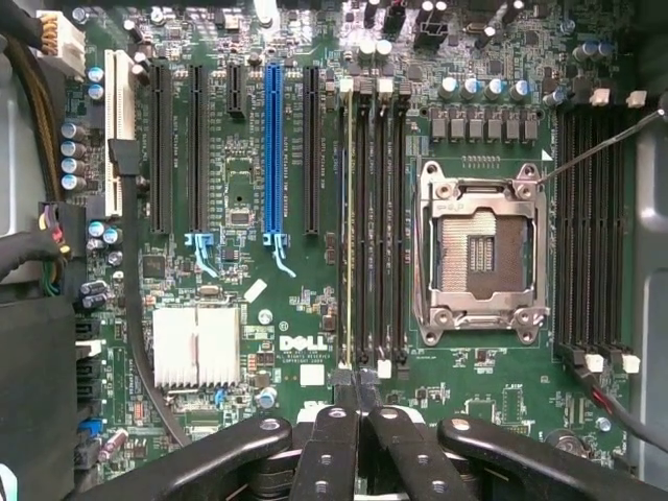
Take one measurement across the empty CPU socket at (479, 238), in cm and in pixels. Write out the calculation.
Physical size ≈ 8.3 cm
Edge pixels: (478, 179), (482, 329)
Size in pixels = √((482 − 478)² + (329 − 179)²) = 150 px
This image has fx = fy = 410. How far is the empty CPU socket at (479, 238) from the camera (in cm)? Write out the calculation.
Distance = focal length × physical size ÷ size in pixels = 410 × 8.3 ÷ 150 = 22.7 cm
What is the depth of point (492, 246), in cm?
23.1
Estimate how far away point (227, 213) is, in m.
0.227
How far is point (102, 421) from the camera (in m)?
0.228
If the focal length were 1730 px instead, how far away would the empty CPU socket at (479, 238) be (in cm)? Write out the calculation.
Distance = focal length × physical size ÷ size in pixels = 1730 × 8.3 ÷ 150 = 95.7 cm
